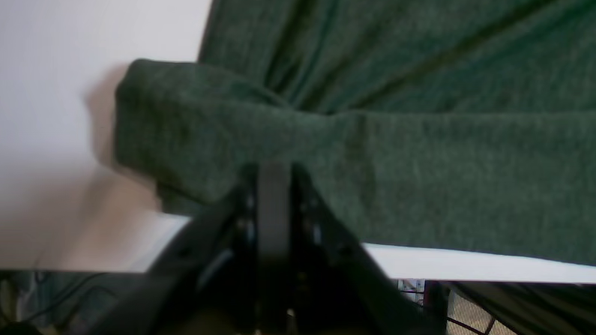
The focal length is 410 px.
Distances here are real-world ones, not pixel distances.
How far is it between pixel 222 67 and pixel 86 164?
0.227 feet

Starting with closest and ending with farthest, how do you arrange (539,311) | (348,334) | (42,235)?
(348,334), (42,235), (539,311)

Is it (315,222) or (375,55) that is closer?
(315,222)

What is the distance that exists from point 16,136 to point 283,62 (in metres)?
0.12

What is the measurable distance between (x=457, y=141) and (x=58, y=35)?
0.553ft

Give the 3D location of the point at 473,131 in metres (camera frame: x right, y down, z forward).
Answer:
(0.071, -0.014, 0.175)

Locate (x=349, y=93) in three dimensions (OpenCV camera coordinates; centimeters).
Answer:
(2.1, -3.0, 17.5)

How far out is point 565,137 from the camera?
178 mm

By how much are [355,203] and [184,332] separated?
0.11m

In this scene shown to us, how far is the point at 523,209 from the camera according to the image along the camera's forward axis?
0.579 feet

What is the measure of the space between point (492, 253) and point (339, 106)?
0.09 metres

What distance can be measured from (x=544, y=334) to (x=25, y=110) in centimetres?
47.0

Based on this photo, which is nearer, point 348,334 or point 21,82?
point 348,334

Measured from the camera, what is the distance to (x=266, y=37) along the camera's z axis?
17.2cm

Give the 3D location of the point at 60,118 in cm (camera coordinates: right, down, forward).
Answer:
(-9.8, -2.0, 16.5)

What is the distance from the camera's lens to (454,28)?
17.9 centimetres

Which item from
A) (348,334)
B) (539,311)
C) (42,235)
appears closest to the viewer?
(348,334)

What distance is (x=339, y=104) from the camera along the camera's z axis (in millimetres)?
174

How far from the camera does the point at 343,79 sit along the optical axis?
0.17 meters

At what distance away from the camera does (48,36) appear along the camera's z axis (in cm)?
16.5

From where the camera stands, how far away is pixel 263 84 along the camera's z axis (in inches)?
6.73

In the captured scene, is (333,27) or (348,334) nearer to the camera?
(348,334)

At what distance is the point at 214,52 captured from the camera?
0.559 feet
